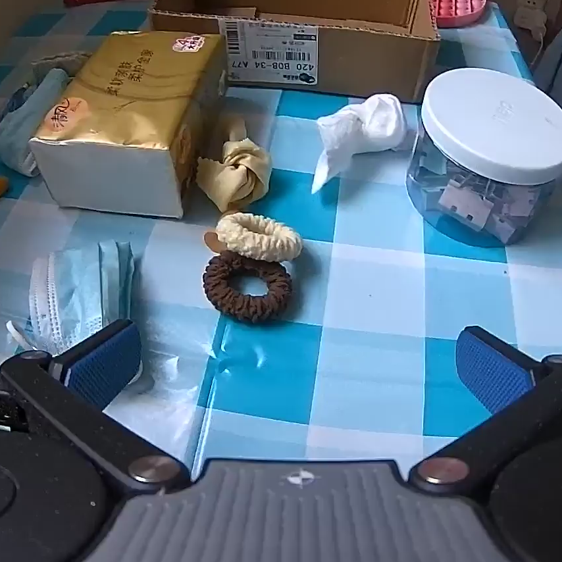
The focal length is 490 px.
**Measure the width of the brown knitted hair scrunchie seen at (245, 307) from the image. A rough figure will do.**
5 centimeters

**Which is farther away in this picture, the cardboard box seen at (366, 52) or the cream knitted hair scrunchie seen at (253, 235)?**
the cardboard box

**i need the depth for the white-lidded jar
A rough figure will do.**
25 centimeters

